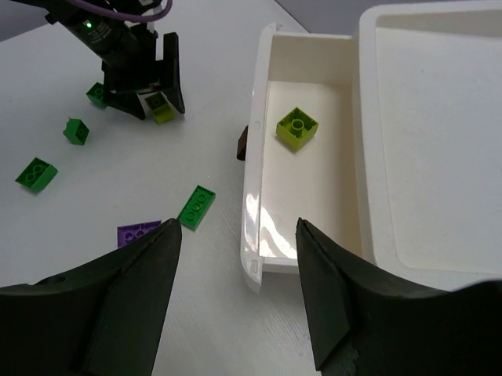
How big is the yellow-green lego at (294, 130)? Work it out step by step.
Actual size: about 3.9 cm
Endpoints: (283, 142), (309, 116)
Size in pixels = sqrt((309 - 283)^2 + (142 - 116)^2) = 37 px
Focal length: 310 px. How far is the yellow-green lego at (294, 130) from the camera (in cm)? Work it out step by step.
Distance from the camera = focal length * actual size / size in pixels = 310 * 3.9 / 37 = 32.7 cm
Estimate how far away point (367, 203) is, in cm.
22.2
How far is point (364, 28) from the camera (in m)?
0.288
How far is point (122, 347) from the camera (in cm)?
8.4
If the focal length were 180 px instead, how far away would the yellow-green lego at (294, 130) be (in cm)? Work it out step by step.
Distance from the camera = focal length * actual size / size in pixels = 180 * 3.9 / 37 = 19.0 cm
